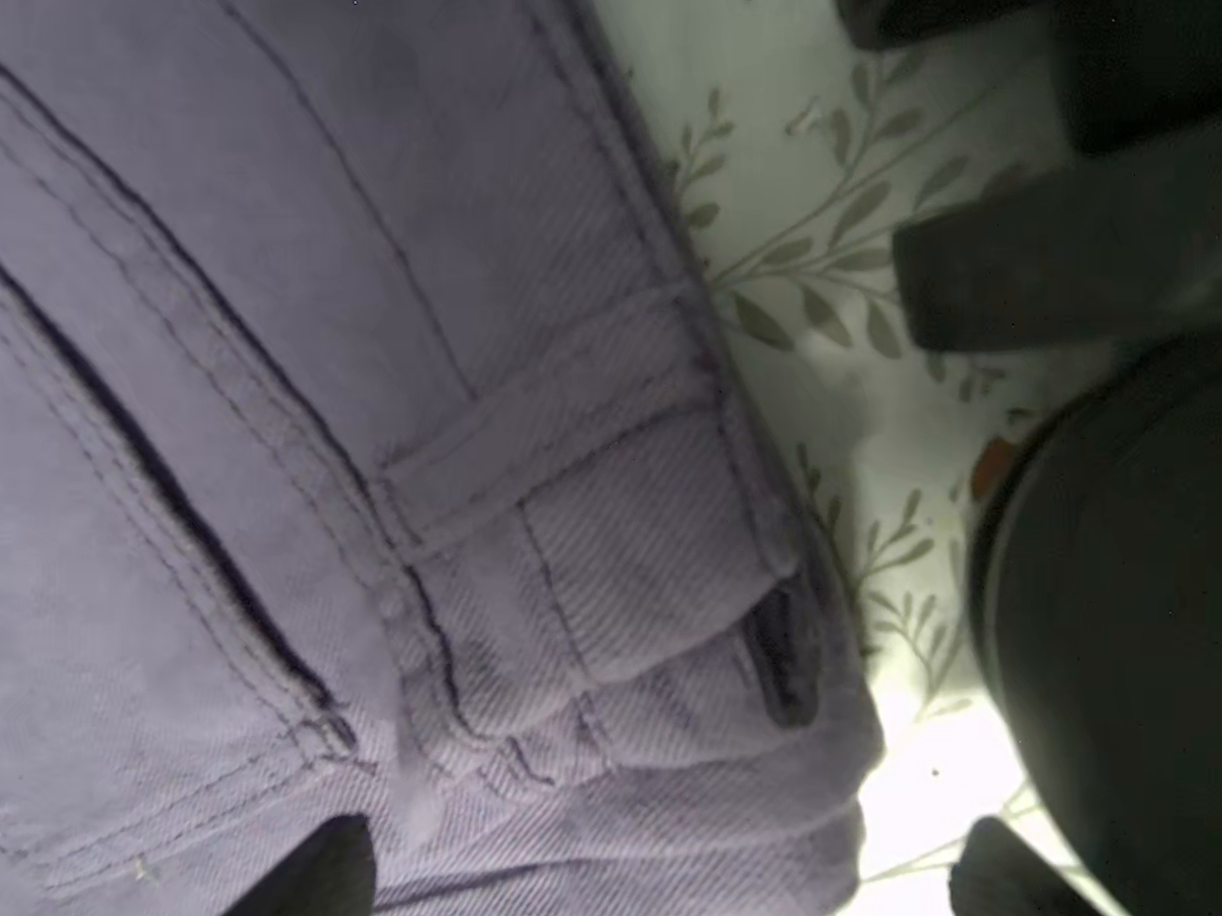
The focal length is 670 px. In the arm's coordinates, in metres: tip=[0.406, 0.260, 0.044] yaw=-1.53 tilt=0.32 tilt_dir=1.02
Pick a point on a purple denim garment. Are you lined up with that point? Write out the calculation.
Purple denim garment: pixel (274, 504)
Spot straight below the gripper: (680, 786)
Offset right in the picture ~ -0.070 m
Offset up in the picture ~ 0.039 m
Picture right, in the arm's axes = (cos(yaw), sin(yaw)) = (cos(-1.53), sin(-1.53)) = (0.041, -0.999)
Picture up, in the arm's axes = (-sin(yaw), cos(yaw)) = (0.999, 0.041)
Move = offset right * picture right + offset up * picture up = -0.070 * (0.041, -0.999) + 0.039 * (0.999, 0.041) = (0.036, 0.072) m
Target = tip + move = (0.406, 0.260) + (0.036, 0.072) = (0.442, 0.332) m
Length of the move = sqrt(0.036**2 + 0.072**2) = 0.080 m
Lined up (within 0.02 m)? 0.080 >= 0.02, so no
